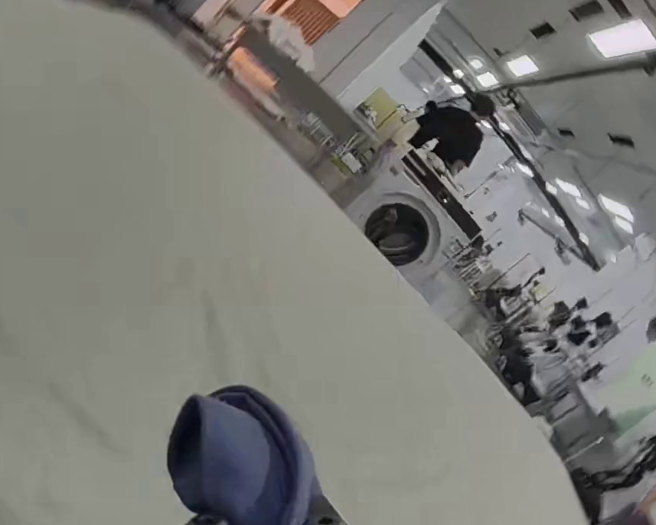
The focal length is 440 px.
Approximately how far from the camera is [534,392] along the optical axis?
16.016 ft

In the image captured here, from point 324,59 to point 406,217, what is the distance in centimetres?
522.2

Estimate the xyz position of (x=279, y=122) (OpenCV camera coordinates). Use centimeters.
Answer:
(-58.5, -178.4, 530.4)

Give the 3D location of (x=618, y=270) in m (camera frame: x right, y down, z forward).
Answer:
(5.172, 0.016, 6.676)

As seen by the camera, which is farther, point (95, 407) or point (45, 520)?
point (95, 407)

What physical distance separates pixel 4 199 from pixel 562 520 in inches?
53.21

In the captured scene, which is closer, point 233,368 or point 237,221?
point 233,368

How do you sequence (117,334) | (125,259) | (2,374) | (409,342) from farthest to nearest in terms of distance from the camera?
1. (409,342)
2. (125,259)
3. (117,334)
4. (2,374)

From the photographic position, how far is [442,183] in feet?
7.23

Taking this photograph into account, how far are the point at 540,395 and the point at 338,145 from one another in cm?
431.2

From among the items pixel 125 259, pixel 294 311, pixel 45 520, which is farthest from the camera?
pixel 294 311

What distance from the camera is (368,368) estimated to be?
621mm

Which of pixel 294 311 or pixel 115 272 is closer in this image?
pixel 115 272

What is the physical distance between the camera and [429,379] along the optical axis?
80.7cm

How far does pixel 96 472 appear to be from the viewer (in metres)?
0.21

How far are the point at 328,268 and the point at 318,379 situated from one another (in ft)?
1.05

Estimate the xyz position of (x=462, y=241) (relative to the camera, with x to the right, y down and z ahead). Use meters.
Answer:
(0.727, -0.121, 2.285)

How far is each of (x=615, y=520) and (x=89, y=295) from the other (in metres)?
2.17

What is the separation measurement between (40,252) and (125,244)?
0.10 metres

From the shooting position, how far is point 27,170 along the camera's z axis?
1.074 feet

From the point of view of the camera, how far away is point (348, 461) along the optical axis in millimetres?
418

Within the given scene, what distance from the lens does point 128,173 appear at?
0.47 metres

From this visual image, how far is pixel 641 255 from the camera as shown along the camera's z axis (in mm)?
6464
